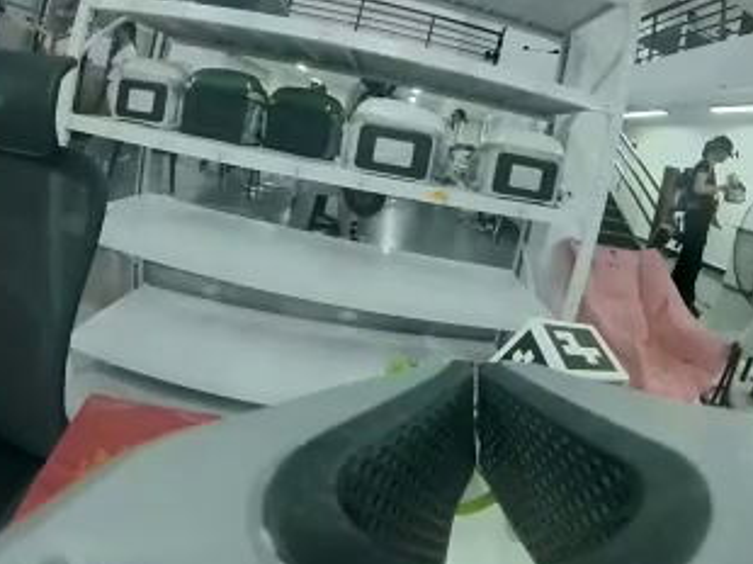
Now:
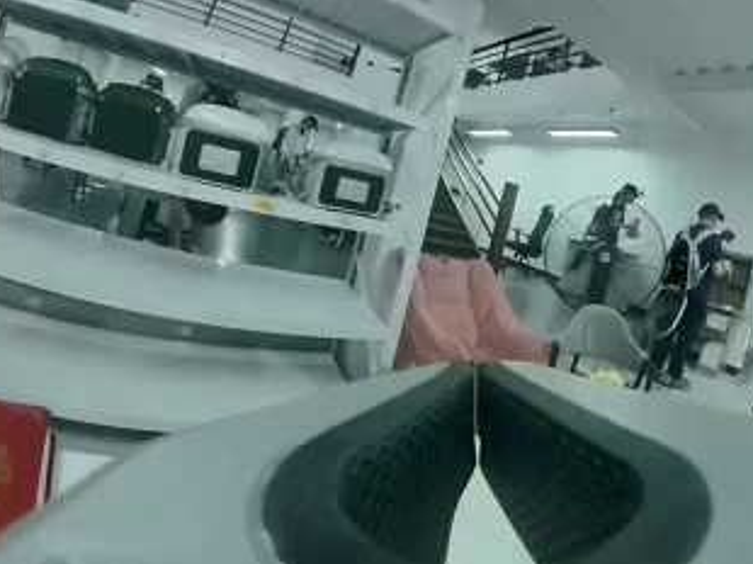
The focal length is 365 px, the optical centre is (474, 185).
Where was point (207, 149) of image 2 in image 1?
[381, 142]
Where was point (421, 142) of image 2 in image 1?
[591, 124]
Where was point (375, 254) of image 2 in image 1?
[542, 243]
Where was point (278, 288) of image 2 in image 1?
[441, 276]
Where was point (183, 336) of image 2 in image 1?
[351, 322]
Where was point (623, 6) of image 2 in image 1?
out of view
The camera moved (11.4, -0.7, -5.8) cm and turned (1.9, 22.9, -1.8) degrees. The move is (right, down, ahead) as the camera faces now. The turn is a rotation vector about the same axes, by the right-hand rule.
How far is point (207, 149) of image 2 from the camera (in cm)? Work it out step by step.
Match in image 1: (381, 142)
Lens distortion: too large to triangulate
Depth by eye ≈ 97.6 cm
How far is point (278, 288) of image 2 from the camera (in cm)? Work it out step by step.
Match in image 1: (441, 276)
Lens distortion: too large to triangulate
Depth by eye ≈ 146.0 cm
